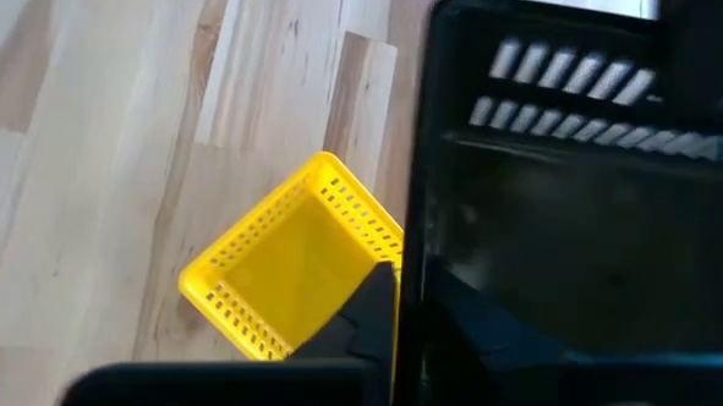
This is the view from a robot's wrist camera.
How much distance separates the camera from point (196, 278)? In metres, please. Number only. 0.219
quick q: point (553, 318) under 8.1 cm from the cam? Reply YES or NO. NO.
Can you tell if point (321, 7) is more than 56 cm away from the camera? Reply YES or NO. NO.
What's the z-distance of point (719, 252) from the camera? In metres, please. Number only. 0.158
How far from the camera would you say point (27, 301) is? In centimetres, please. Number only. 23.9
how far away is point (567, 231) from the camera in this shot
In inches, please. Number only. 5.9
